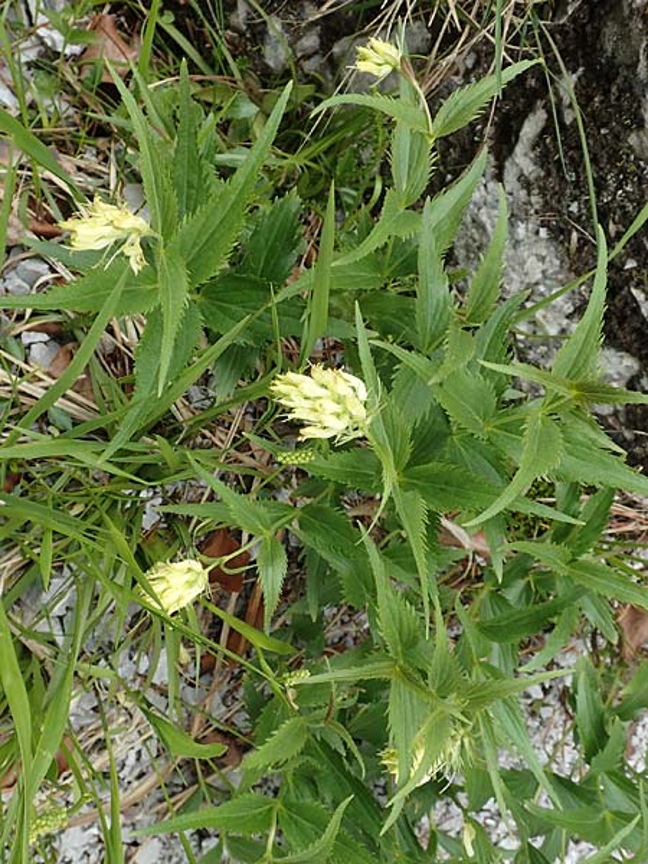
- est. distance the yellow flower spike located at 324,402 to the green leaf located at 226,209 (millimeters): 77
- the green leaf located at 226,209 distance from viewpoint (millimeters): 437
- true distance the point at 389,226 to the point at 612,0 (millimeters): 174
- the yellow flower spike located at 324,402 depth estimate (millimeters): 407
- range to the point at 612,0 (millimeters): 565
